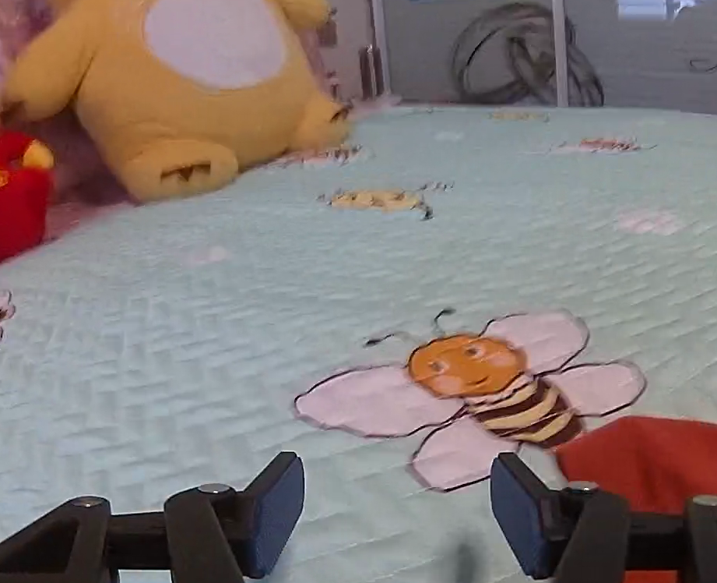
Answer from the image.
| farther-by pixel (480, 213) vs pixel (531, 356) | 21 centimetres. |
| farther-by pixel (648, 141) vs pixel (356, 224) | 23 centimetres. |
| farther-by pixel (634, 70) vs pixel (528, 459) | 155 centimetres. |
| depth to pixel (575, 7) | 174 centimetres. |
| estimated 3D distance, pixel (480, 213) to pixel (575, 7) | 170 centimetres. |
